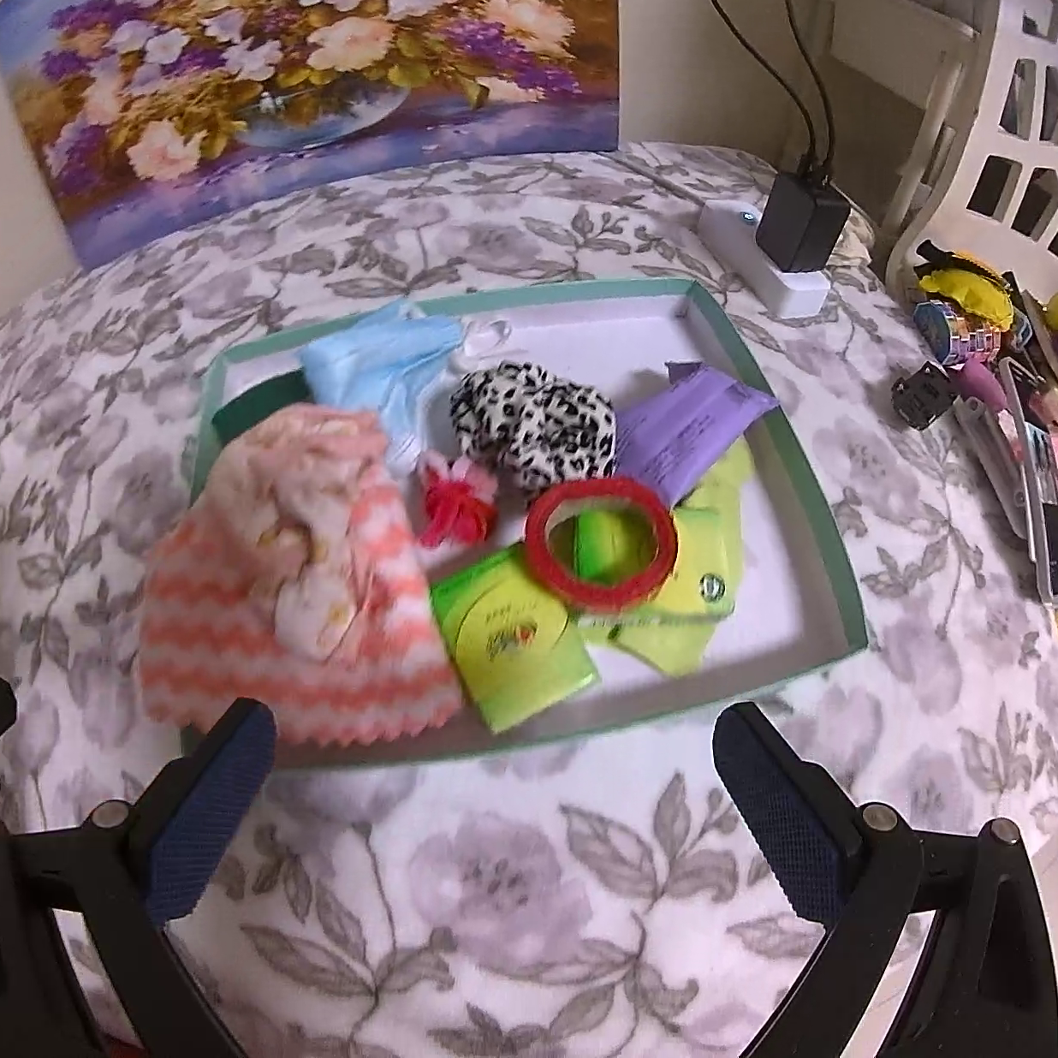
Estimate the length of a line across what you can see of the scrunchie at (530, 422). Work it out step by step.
Real size ~ 6.5 cm
Edge pixels: (460, 443), (611, 405)
Size in the image = sqrt((611 - 460)**2 + (443 - 405)**2) = 156 px
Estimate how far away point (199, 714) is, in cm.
16.0
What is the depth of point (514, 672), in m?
0.19
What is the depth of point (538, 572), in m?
0.19
